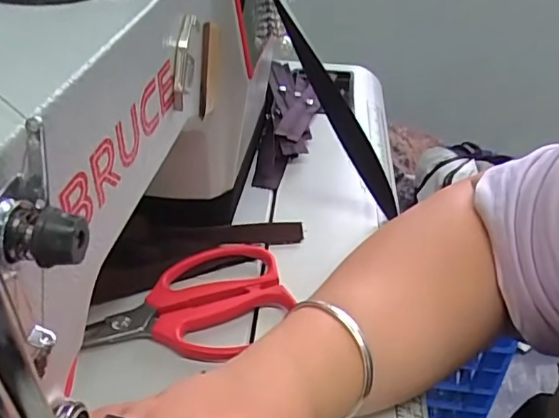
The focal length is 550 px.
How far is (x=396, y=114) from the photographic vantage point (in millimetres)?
1058

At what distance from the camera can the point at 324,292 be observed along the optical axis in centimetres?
34.3

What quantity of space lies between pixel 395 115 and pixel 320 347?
838 millimetres

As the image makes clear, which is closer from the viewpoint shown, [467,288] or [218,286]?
[467,288]

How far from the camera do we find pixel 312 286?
449 mm

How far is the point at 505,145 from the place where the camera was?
4.271ft

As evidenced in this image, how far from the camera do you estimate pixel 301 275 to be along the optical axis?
446 millimetres

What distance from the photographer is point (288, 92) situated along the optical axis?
63.0cm

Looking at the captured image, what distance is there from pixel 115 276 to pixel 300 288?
145 mm

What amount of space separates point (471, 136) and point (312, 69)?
960mm

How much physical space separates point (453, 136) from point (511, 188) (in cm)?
92.4

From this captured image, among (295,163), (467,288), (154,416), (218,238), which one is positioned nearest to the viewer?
(154,416)

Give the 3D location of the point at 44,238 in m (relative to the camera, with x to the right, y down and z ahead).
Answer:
(-0.055, 0.007, 0.130)

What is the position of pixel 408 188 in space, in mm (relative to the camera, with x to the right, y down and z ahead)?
(243, -38, 1038)

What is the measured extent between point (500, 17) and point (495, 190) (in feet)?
2.259

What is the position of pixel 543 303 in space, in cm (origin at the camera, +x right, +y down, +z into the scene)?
(15.2, 5.4, 31.7)

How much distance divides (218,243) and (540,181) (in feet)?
0.756

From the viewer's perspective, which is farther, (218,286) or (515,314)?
(218,286)

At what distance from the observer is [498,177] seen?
14.21 inches

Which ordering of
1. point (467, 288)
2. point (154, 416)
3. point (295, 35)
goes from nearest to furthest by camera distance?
1. point (154, 416)
2. point (467, 288)
3. point (295, 35)

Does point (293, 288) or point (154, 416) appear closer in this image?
point (154, 416)

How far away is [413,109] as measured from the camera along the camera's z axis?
1062 millimetres

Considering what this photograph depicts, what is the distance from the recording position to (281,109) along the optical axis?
0.586m
